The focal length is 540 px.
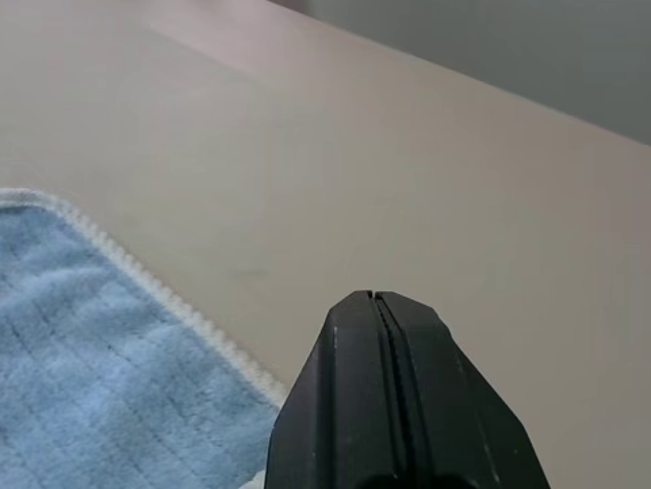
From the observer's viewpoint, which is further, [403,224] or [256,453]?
[403,224]

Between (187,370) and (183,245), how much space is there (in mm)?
83

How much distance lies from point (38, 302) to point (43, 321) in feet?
0.039

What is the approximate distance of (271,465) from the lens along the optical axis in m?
0.063

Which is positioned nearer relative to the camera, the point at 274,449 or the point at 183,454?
the point at 274,449

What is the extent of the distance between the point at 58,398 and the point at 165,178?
160 millimetres

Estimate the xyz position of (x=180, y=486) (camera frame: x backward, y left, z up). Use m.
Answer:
(-0.166, 0.046, -0.076)

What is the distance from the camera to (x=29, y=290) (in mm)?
224

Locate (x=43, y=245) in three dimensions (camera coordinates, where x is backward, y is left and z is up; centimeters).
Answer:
(-25.0, 13.3, -0.1)

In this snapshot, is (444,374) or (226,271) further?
(226,271)

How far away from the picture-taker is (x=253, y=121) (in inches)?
15.33

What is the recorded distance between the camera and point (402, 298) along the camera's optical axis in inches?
3.42

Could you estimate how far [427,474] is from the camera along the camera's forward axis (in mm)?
59

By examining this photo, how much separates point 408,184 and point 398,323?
0.262 metres

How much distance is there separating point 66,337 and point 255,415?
82 mm

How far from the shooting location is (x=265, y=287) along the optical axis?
0.246 m

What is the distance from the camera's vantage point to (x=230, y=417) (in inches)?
7.34

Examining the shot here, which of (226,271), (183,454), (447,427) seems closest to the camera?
(447,427)

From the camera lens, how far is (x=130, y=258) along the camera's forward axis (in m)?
0.252

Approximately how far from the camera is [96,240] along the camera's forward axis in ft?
0.855

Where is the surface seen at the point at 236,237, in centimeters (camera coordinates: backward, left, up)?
(-27.4, 4.6, 0.3)

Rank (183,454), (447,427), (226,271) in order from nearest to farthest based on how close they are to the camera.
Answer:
(447,427), (183,454), (226,271)

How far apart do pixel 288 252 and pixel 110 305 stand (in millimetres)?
88
